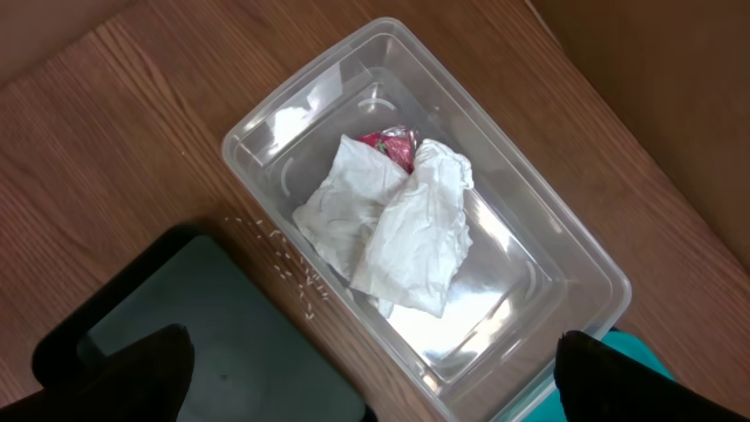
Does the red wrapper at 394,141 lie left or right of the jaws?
Right.
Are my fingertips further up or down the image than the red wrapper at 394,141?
Down.
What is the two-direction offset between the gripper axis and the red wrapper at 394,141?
Right: 0.017 metres / down: 0.034 metres.
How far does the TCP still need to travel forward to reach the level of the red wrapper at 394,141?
Roughly 0.309 metres.
